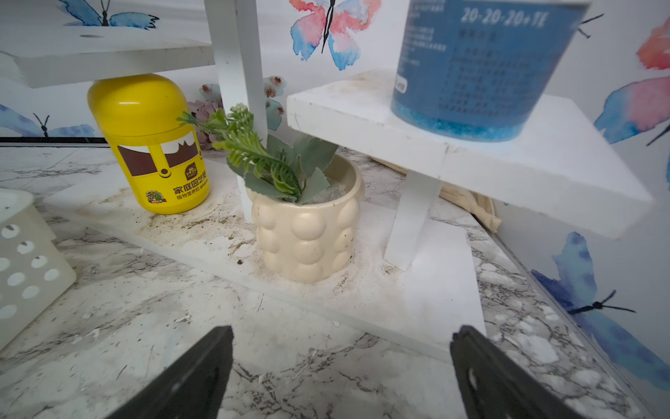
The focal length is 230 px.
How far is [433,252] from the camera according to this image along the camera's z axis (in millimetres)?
252

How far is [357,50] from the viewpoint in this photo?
0.40m

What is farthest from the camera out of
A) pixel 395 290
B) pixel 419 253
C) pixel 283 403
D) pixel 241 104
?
pixel 419 253

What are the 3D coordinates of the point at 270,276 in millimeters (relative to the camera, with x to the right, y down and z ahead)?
(-61, 58, 214)

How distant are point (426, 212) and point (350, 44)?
1.117ft

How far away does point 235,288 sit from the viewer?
0.706ft

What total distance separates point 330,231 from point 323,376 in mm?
98

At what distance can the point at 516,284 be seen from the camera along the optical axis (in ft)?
0.81

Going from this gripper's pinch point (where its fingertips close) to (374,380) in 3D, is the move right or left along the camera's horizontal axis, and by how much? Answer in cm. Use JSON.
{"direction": "right", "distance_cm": 2.7}

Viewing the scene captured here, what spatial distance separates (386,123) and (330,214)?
7.3 centimetres

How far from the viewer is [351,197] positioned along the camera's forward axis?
6.65 inches

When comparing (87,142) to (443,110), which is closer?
(443,110)

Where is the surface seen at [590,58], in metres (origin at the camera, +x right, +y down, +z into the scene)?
(0.277, -0.153, 0.256)

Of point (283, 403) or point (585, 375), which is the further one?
point (585, 375)

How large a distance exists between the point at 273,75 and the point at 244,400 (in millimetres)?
425

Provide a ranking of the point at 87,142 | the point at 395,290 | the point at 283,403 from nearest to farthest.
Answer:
the point at 283,403 → the point at 395,290 → the point at 87,142

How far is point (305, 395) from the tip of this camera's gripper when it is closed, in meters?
0.10

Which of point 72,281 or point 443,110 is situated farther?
point 72,281

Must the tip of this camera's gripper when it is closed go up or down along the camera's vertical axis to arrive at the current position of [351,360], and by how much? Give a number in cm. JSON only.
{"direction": "down", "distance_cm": 5.8}

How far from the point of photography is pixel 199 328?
18.6cm

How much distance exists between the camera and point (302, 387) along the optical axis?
163 millimetres

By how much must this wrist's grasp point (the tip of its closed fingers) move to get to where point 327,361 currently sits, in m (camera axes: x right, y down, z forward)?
(-0.007, 0.058, 0.082)

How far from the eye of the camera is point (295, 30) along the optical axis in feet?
1.25

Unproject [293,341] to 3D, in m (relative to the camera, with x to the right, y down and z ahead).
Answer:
(-0.034, 0.099, 0.186)

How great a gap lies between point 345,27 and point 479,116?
375 millimetres

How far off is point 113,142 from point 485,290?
371mm

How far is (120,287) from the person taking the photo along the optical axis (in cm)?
20.3
